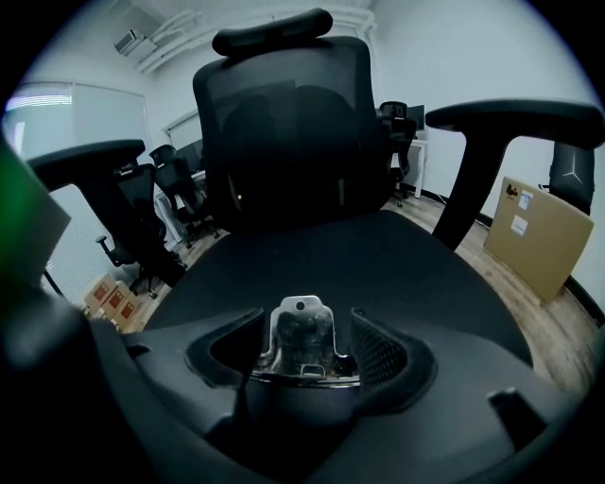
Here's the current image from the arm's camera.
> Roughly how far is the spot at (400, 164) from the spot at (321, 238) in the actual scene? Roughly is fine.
1539 millimeters.
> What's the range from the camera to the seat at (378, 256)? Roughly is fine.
192 millimeters.
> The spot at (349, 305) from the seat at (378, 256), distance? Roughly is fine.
90 millimeters.
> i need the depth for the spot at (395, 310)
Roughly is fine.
120 millimeters.
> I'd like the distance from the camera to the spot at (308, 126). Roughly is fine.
261 millimeters.
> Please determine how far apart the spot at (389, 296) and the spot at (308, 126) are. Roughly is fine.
342 millimeters.
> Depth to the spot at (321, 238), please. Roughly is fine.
266 millimeters.
